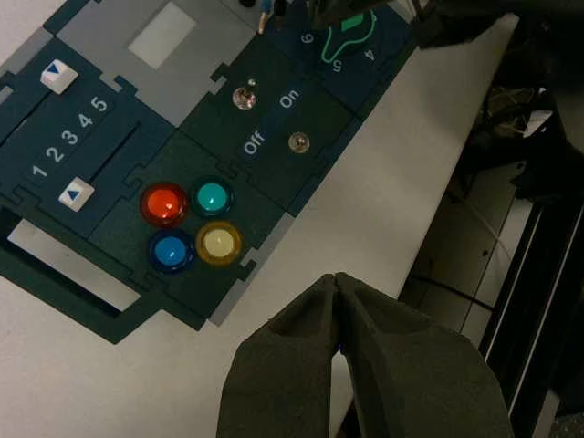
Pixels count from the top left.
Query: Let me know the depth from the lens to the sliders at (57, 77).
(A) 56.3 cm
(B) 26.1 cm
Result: B
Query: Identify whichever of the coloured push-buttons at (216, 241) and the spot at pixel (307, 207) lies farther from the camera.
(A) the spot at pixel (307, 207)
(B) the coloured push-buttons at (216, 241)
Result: A
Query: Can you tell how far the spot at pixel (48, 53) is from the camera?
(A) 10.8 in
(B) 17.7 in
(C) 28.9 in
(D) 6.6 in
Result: A
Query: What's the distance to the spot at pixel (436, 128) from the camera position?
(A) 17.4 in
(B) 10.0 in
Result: A
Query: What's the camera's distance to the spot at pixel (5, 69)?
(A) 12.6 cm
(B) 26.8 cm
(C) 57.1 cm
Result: B
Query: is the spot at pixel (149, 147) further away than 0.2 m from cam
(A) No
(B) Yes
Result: B
